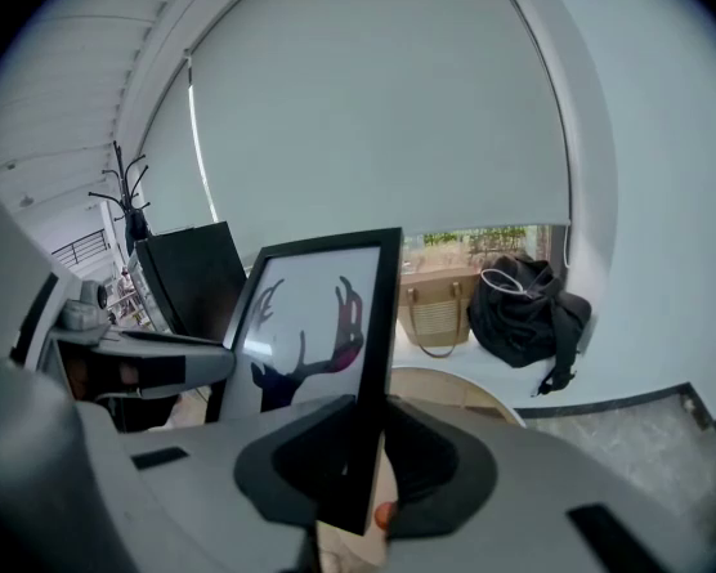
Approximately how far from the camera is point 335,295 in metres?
0.137

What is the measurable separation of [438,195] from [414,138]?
0.205 m

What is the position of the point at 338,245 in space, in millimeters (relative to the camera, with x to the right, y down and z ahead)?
(-16, -33, 152)

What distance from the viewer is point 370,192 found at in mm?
664

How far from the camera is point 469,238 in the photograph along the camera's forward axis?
2.823 feet

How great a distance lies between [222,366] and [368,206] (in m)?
0.671

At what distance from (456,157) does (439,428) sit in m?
0.701

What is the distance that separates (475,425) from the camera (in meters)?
0.057

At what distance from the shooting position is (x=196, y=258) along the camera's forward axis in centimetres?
61.5

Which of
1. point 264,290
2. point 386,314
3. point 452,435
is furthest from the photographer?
point 264,290

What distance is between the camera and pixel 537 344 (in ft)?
1.319

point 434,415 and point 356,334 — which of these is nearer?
point 434,415

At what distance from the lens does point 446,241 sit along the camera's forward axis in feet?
2.983

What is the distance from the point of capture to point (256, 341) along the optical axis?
0.475 feet

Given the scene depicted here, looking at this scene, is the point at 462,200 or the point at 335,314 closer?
the point at 335,314

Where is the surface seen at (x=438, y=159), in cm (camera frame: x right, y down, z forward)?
(25.0, -41.2, 53.2)

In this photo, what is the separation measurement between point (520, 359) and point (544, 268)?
302mm
